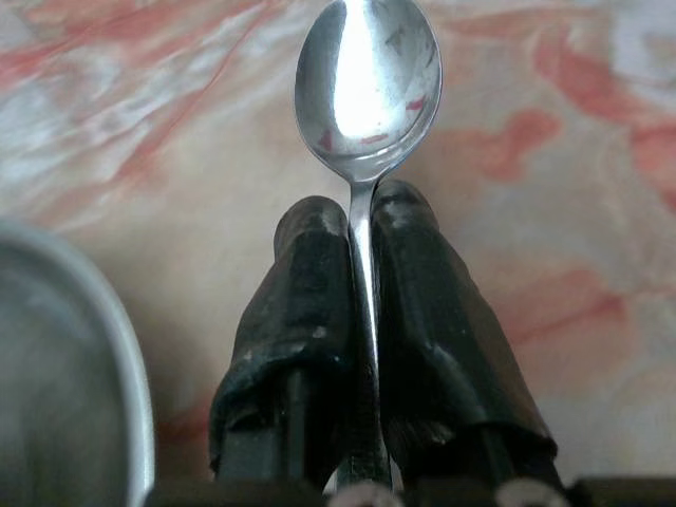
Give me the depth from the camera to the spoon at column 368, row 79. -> It's about 4.4 inches away.
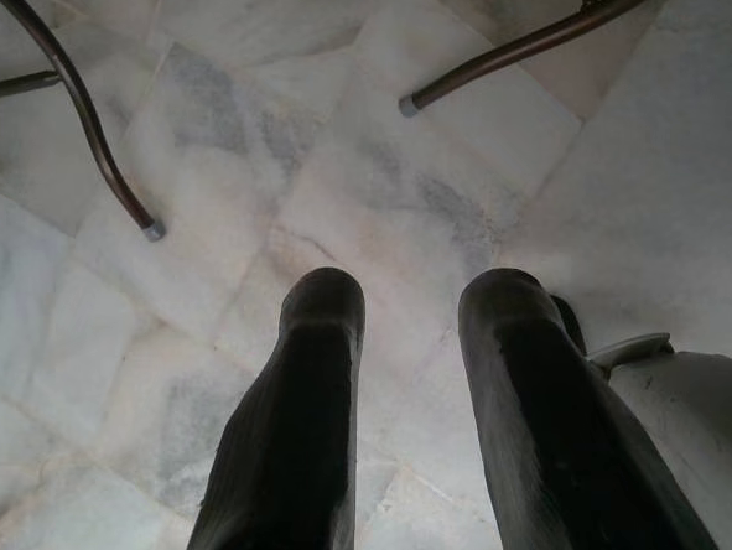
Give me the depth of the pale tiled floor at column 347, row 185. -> It's about 26.8 inches away.
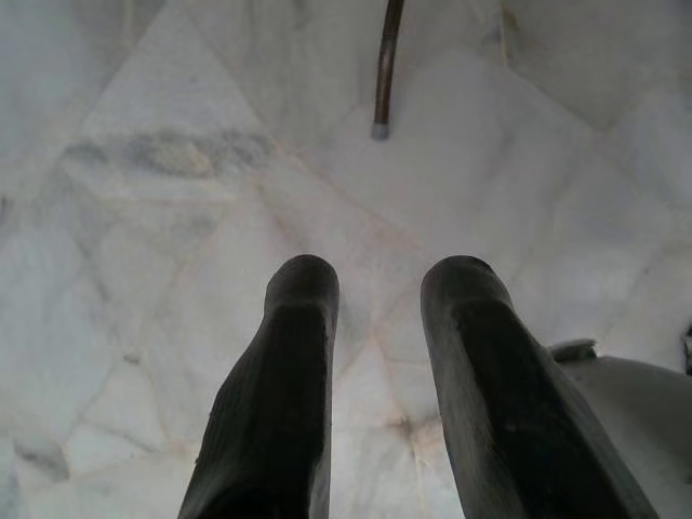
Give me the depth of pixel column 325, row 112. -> It's about 27.4 inches away.
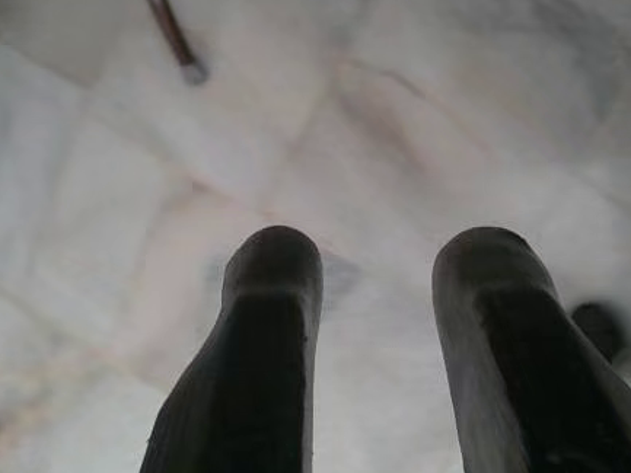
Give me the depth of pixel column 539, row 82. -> It's about 24.4 inches away.
